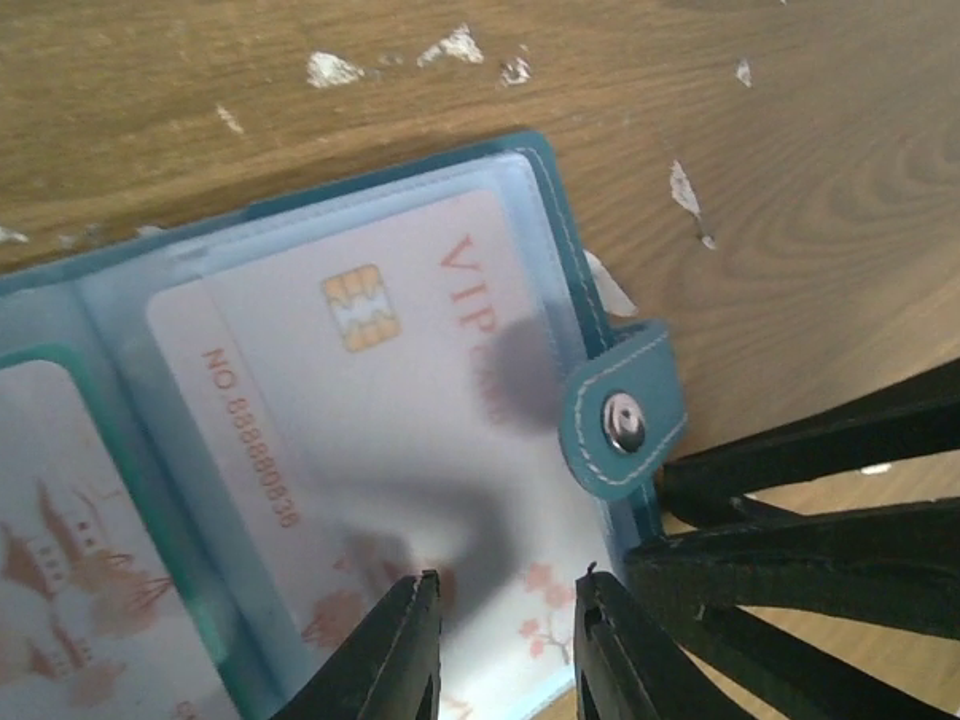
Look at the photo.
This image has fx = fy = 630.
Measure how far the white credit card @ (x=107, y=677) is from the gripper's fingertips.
2.1 inches

